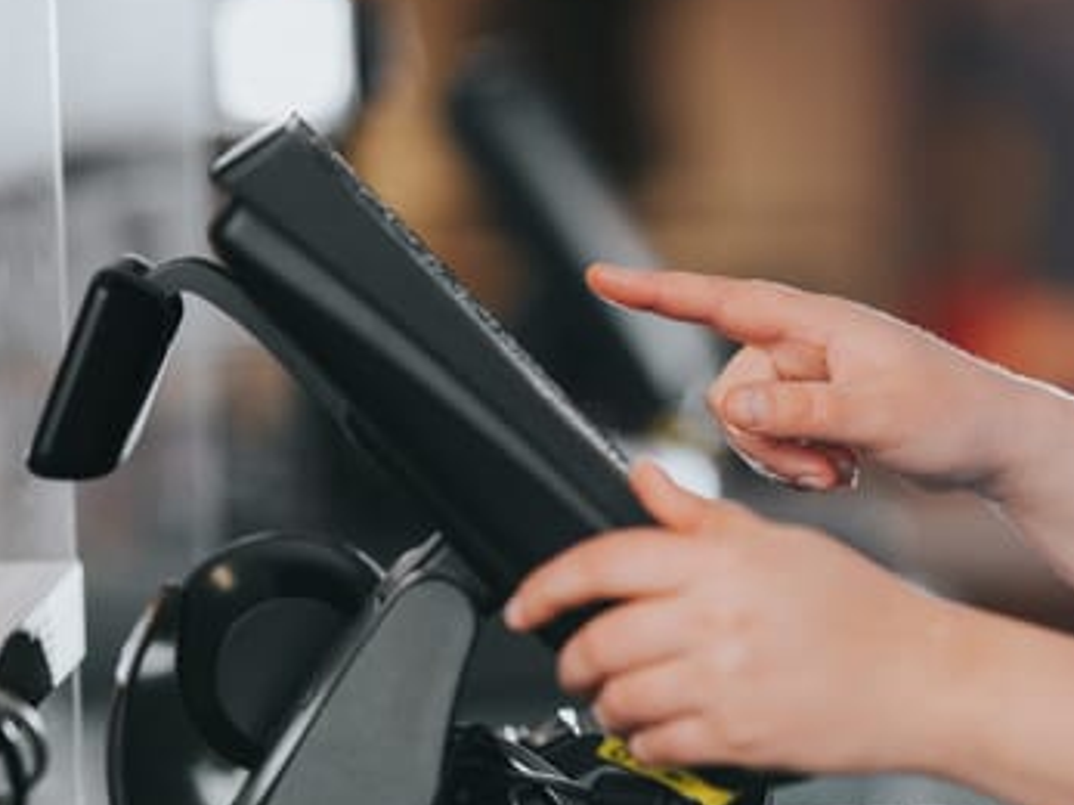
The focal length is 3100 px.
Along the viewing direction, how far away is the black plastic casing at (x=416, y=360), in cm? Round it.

roughly 120 centimetres

